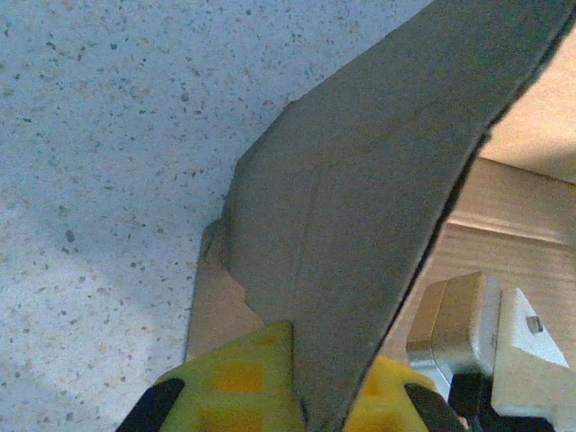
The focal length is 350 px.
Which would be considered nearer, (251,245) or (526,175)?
(251,245)

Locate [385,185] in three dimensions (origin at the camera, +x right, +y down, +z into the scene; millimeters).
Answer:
(18, -5, 65)

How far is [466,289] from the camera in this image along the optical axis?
12.1 cm

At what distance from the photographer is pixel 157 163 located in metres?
0.170

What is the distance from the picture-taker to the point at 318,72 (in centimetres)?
20.6

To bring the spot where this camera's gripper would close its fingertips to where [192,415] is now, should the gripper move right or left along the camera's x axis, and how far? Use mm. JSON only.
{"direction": "left", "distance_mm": 17}

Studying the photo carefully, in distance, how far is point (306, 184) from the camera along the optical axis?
3.88 inches

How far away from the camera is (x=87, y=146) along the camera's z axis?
159 mm

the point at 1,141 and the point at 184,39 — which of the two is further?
the point at 184,39

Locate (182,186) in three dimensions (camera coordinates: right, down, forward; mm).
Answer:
(-52, -14, 173)

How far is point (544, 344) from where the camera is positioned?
0.116 m

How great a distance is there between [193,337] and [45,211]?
87 millimetres

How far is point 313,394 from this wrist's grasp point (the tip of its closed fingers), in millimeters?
35

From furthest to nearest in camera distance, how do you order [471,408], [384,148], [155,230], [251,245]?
[155,230]
[251,245]
[471,408]
[384,148]

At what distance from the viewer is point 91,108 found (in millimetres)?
160

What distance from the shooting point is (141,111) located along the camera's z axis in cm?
16.8

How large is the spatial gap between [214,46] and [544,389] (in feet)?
0.646

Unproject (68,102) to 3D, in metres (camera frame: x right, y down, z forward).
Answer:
(-0.099, -0.051, 0.157)

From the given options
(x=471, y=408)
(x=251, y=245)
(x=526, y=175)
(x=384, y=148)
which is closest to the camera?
(x=384, y=148)

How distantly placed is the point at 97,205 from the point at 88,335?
0.058m

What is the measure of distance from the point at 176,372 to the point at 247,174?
0.355 ft

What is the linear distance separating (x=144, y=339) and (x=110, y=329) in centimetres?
1.6

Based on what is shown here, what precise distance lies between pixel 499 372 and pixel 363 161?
0.253 feet

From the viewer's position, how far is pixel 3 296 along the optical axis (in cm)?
14.4

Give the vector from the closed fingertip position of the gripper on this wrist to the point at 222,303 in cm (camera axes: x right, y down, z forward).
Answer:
(-3.4, 1.0, 8.2)

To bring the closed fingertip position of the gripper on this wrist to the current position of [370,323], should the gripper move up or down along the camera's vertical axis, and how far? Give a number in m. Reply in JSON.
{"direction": "up", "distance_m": 0.016}

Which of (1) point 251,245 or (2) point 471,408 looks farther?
(1) point 251,245
